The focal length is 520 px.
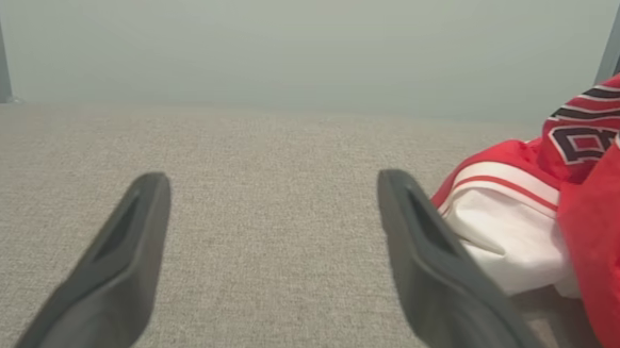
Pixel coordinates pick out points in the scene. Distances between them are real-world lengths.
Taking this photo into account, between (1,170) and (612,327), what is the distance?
40.1 centimetres

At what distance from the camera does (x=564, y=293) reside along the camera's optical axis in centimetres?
29.8

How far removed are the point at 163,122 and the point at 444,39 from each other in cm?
49.8

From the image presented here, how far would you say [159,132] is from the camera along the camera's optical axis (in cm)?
45.8

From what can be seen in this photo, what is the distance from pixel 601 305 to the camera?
0.24 metres

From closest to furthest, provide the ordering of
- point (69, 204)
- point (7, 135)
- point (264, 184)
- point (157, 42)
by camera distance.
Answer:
point (69, 204) → point (264, 184) → point (7, 135) → point (157, 42)

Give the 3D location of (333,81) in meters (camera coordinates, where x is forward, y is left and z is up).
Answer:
(0.834, -0.037, 0.148)

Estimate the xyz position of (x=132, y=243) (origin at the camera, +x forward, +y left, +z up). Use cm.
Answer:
(8.3, 2.8, -1.1)

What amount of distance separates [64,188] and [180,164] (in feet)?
0.28

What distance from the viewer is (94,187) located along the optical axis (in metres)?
0.37

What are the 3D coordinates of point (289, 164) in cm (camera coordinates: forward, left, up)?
(41.7, 1.7, 0.8)

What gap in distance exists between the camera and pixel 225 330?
0.27 m

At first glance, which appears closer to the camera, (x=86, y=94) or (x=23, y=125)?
(x=23, y=125)

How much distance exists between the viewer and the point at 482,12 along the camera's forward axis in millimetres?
789

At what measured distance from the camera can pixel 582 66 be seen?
33.08 inches

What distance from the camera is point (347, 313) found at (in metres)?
0.28

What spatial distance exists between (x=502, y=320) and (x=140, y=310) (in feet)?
0.17

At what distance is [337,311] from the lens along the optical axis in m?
0.28

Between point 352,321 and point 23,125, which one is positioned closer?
point 352,321

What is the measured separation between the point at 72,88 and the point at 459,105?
0.63 m

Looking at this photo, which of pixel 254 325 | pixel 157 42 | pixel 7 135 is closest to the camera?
pixel 254 325

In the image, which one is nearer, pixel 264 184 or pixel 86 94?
pixel 264 184

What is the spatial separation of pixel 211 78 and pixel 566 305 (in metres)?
0.64
